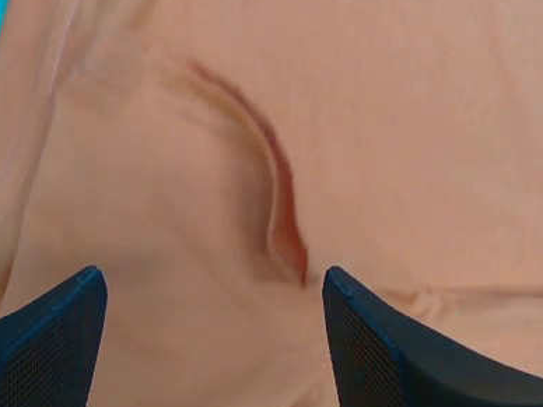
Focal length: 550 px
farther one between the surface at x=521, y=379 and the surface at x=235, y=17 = surface at x=235, y=17
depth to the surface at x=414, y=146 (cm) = 26.1
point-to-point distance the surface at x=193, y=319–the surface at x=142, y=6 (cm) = 13.1
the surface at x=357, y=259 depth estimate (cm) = 25.2
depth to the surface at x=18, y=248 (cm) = 20.5
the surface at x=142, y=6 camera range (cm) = 22.0
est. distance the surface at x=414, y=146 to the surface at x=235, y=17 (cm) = 10.1
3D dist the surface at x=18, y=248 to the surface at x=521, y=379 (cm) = 18.4
